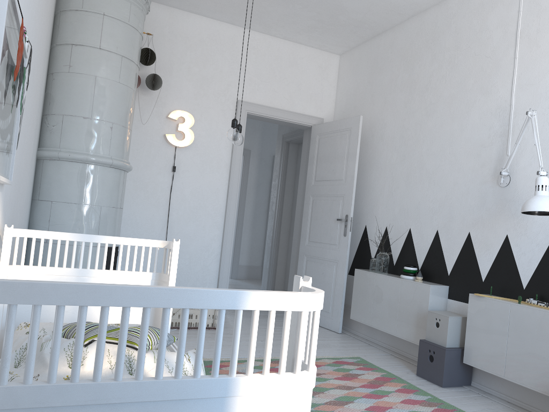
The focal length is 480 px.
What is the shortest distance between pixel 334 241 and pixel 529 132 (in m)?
2.06

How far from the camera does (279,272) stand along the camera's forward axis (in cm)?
625

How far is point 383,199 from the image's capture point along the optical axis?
435 centimetres

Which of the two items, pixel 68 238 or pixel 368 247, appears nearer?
pixel 68 238

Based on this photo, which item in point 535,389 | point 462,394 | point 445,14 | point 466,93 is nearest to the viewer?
point 535,389

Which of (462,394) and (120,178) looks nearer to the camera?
(462,394)

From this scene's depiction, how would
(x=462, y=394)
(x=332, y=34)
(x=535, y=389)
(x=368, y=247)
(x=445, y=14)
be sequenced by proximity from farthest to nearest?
(x=332, y=34) → (x=368, y=247) → (x=445, y=14) → (x=462, y=394) → (x=535, y=389)

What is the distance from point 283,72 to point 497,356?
3454 mm

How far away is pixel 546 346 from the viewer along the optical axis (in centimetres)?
261

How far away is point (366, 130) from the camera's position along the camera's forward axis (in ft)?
15.5

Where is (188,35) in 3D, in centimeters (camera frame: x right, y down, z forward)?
(-84, -171, 465)

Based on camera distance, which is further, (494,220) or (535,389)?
(494,220)

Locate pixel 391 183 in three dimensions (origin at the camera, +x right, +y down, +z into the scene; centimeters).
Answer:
(105, -24, 427)

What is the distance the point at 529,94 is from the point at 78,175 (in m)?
3.23

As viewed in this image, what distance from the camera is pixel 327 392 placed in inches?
108

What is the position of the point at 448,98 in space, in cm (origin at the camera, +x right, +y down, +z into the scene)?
(137, -88, 374)

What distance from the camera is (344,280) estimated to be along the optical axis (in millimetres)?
4450

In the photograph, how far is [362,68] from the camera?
4908mm

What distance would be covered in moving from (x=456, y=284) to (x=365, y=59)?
2540 millimetres

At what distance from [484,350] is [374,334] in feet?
4.36

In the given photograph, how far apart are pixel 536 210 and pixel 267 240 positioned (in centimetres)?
434

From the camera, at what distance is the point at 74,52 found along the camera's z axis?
3.65 metres

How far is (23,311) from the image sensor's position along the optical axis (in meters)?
1.90
